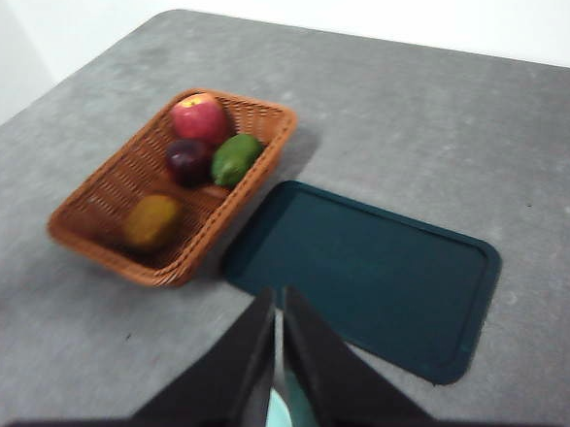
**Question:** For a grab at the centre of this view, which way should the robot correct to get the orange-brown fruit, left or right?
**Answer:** left

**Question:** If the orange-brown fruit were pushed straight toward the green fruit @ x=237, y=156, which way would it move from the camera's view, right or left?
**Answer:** right

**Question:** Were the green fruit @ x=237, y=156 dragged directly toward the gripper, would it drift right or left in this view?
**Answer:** right

